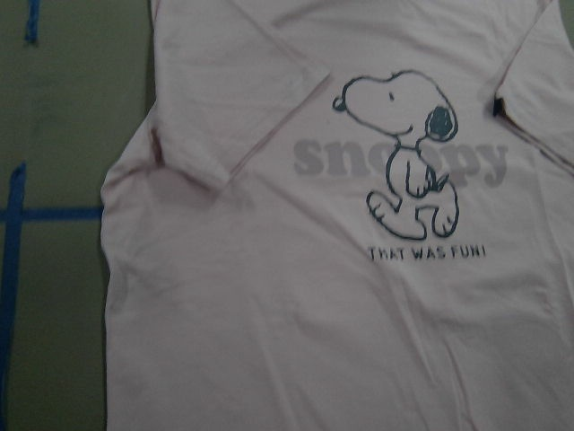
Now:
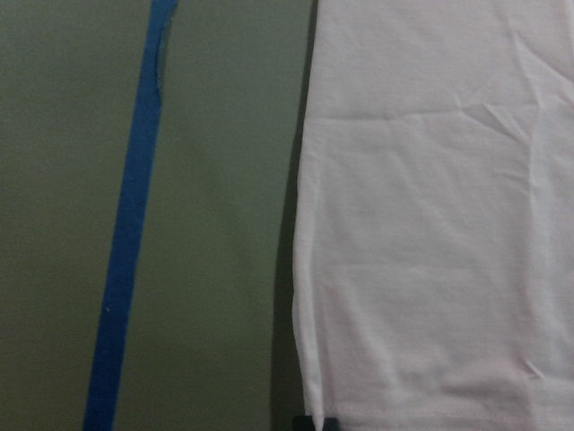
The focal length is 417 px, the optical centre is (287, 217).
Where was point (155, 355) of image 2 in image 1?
out of view
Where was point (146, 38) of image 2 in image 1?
out of view
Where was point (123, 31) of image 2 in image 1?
out of view
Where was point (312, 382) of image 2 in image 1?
out of view
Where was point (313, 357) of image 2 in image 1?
out of view
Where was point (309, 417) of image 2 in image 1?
out of view
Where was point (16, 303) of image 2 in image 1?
out of view
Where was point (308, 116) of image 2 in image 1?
out of view
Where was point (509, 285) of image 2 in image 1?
out of view
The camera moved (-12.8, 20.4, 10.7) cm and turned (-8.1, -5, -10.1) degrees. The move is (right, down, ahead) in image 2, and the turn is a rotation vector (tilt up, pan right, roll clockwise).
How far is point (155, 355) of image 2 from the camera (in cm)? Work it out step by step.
Match in image 1: out of view, so can't triangulate
Depth ~ 15.5 cm
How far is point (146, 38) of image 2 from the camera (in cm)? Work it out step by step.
Match in image 1: out of view, so can't triangulate
Depth ~ 16.9 cm
